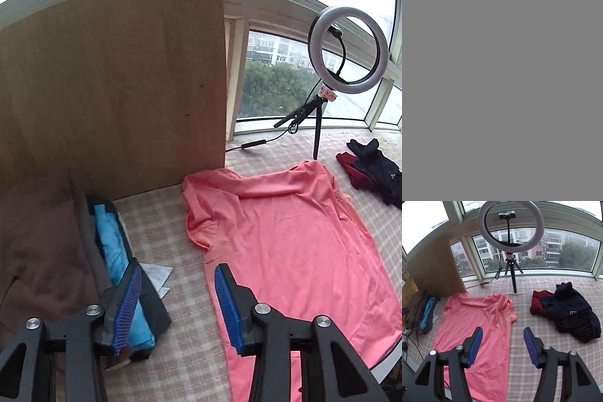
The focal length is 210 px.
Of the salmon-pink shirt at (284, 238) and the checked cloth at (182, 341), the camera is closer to the checked cloth.
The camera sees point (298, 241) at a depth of 39.0cm.
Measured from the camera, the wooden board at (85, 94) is 25.1cm away.
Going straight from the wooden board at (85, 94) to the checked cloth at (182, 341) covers 40.6cm.
